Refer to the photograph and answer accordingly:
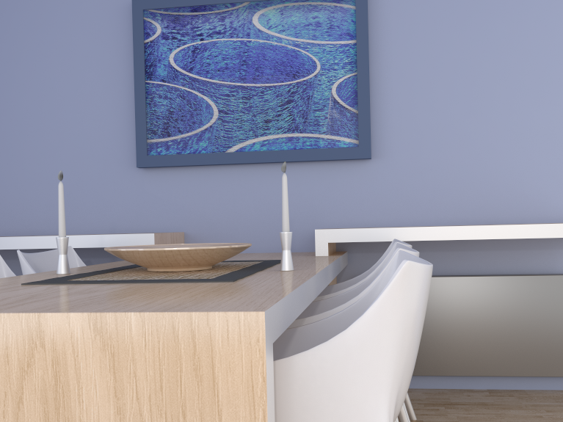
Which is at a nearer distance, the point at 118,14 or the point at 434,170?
the point at 434,170

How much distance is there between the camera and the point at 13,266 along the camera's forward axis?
3702mm

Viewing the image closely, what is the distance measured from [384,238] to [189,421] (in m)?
1.93

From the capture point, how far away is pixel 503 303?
3.19 meters

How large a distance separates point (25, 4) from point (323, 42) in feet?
5.61

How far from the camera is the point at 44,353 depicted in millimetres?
1155

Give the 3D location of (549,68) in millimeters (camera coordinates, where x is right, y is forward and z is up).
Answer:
(1340, 3258, 712)

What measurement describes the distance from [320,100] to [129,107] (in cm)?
106

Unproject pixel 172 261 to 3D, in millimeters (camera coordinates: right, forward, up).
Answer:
(-341, 2048, -159)

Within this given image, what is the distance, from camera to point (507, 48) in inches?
130

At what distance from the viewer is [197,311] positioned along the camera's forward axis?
1115 millimetres

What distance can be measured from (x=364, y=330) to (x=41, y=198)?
114 inches

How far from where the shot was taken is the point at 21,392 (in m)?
1.16

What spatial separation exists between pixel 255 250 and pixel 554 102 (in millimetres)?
1697

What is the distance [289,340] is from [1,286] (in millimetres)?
781

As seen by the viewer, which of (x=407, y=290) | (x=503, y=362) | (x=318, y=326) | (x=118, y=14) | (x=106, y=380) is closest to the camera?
(x=106, y=380)

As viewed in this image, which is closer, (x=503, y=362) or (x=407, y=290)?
(x=407, y=290)

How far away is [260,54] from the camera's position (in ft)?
11.2

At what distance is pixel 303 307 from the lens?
5.21 feet

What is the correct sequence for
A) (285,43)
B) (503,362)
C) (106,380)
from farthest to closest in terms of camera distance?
(285,43)
(503,362)
(106,380)

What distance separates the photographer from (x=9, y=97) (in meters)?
3.72

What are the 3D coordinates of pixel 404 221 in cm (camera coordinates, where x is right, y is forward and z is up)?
(63, 336, -5)

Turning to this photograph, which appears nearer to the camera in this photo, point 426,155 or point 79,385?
point 79,385
